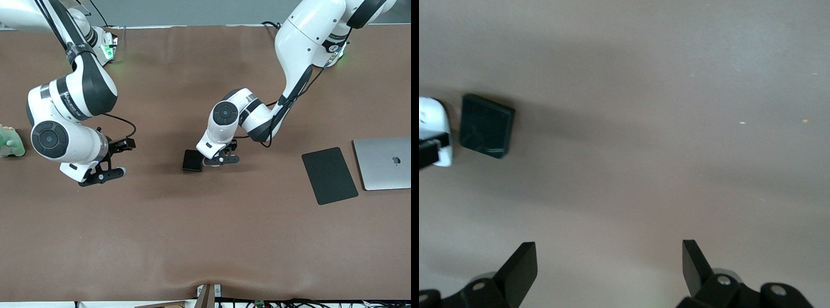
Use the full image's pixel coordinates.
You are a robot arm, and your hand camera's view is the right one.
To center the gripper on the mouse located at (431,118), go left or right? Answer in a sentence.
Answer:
With the gripper as reference, the mouse located at (431,118) sits to the left.
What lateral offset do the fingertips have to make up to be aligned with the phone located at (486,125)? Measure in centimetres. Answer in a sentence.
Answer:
The TCP must translate sideways to align with the phone located at (486,125), by 19.4 cm left.
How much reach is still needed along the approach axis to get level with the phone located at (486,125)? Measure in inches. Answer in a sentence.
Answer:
The forward offset of the phone located at (486,125) from the gripper's fingertips along the tool axis is 8.5 in.
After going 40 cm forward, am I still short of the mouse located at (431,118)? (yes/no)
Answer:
no
